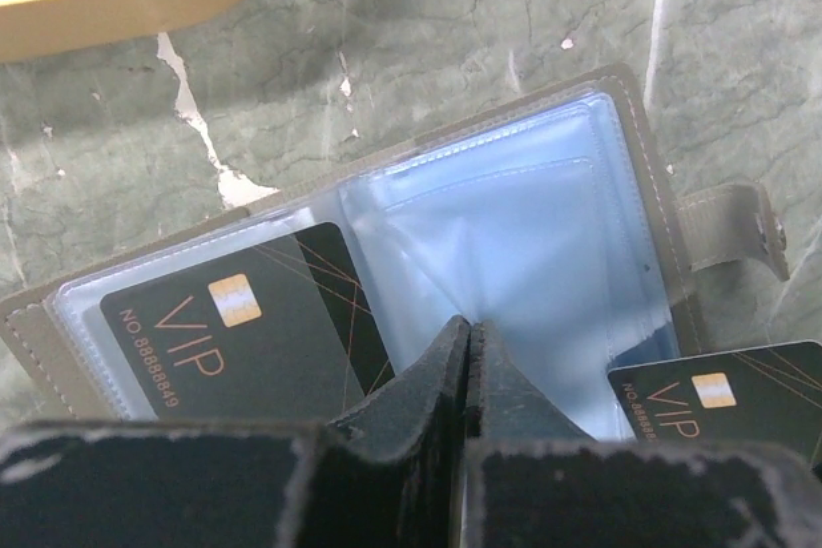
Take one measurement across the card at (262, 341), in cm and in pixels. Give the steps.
True size ≈ 5.8 cm
Edges: (139, 382), (369, 306)
Size in pixels = √((369 − 139)² + (382 − 306)²) = 242 px
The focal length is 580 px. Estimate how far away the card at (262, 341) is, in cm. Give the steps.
Distance = focal length × true size ÷ size in pixels = 580 × 5.8 ÷ 242 = 13.9 cm
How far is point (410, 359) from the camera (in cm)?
14.7
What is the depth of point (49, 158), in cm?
13.1
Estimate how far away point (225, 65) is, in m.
0.134
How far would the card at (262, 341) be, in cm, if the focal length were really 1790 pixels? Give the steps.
Distance = focal length × true size ÷ size in pixels = 1790 × 5.8 ÷ 242 = 42.9 cm
